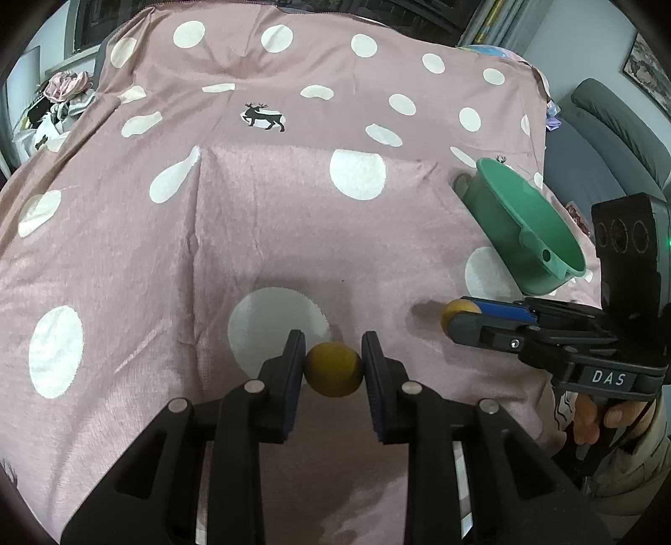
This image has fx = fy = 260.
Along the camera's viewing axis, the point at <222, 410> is 6.5cm out.
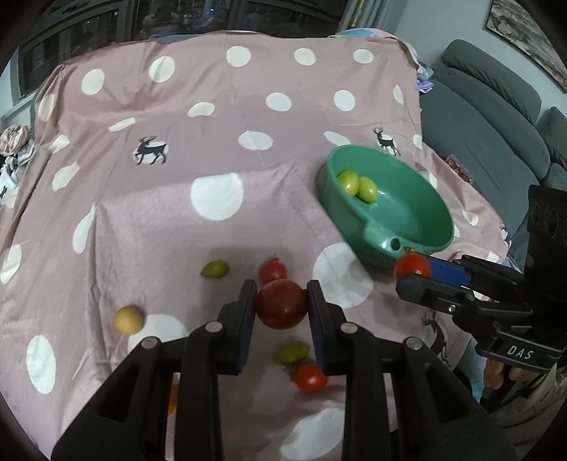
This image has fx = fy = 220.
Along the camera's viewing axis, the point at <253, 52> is 44.3cm out.
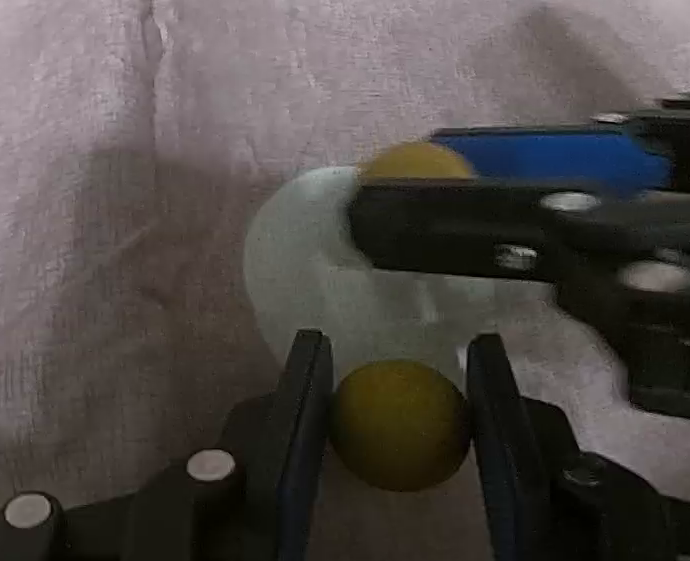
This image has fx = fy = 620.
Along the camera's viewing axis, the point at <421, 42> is 19.7cm out.
